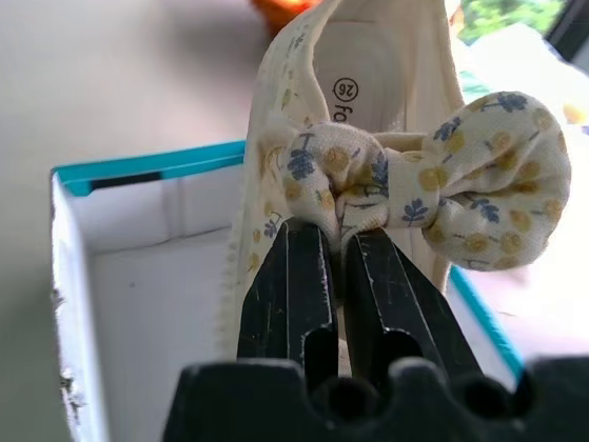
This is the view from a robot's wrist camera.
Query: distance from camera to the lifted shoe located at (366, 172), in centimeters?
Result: 9 cm
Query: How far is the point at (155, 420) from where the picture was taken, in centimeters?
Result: 24 cm
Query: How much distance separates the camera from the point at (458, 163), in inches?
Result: 3 in
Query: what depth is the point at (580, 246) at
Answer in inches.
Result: 17 in
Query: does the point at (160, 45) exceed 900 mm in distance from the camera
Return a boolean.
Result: False
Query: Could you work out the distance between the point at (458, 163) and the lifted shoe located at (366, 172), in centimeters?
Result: 2 cm
